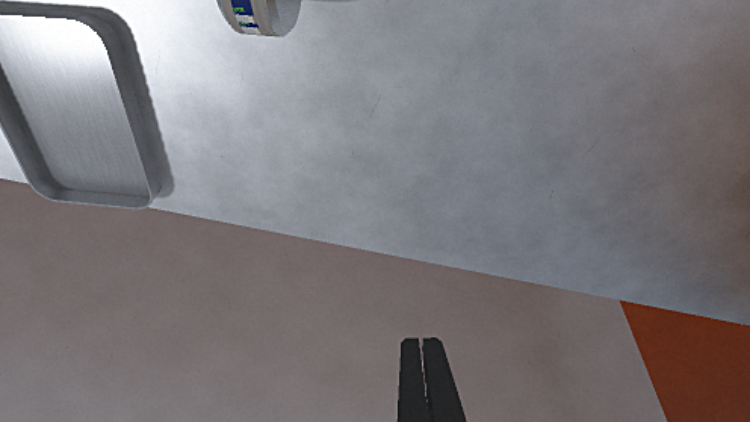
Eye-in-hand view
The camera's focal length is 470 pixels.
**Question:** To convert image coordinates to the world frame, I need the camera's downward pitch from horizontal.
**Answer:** Approx. 50°.

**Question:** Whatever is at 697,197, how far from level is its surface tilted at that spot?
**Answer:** Approx. 0°.

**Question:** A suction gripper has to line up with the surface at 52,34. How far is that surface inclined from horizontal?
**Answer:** Approx. 0°.

